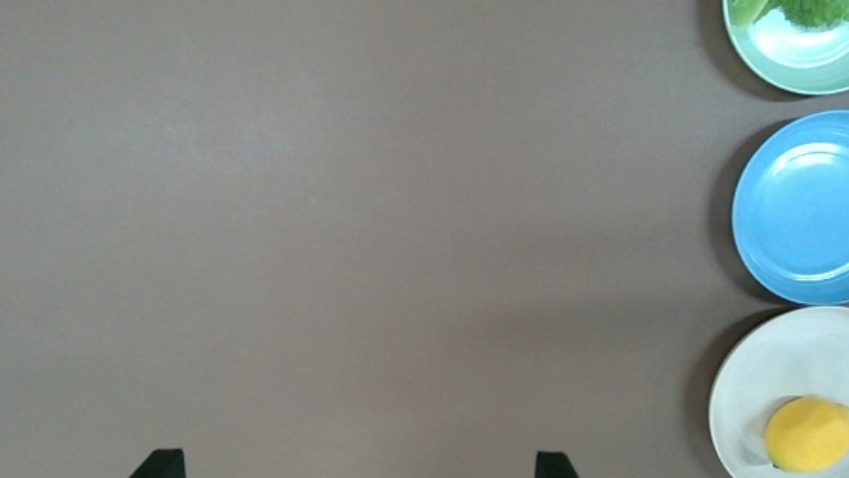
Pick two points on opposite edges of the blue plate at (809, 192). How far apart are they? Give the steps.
Actual size ≈ 19.4 cm
Edge pixels: (807, 117), (807, 304)
Size in pixels = 304 - 117 = 187 px
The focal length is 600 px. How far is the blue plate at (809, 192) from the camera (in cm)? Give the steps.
Depth = focal length × actual size / size in pixels = 600 × 19.4 / 187 = 62.2 cm
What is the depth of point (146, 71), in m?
0.610
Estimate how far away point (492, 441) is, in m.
0.662
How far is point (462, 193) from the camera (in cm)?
62.3
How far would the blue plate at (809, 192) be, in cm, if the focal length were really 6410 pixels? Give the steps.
Depth = focal length × actual size / size in pixels = 6410 × 19.4 / 187 = 665.0 cm
